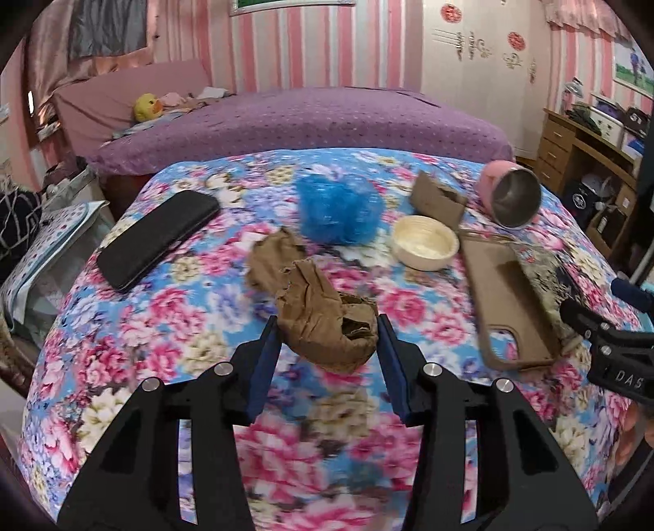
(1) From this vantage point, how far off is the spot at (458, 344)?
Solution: 0.145 m
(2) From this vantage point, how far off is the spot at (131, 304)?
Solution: 0.164 m
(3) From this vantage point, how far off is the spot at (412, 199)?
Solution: 0.228 m
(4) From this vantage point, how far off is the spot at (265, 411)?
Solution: 0.118 m
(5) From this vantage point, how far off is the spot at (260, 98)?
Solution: 1.379 m
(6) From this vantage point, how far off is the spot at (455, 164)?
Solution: 0.336 m
